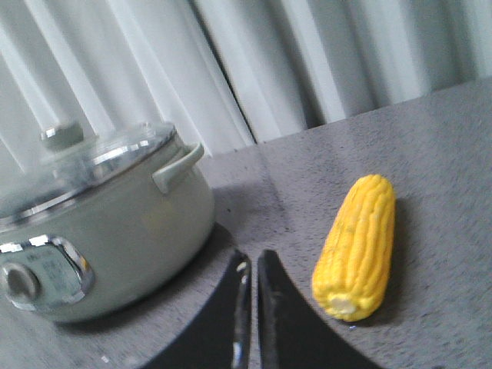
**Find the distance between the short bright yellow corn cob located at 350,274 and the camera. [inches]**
roughly 10.1 in

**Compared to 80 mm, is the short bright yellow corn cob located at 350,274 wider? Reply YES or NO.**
NO

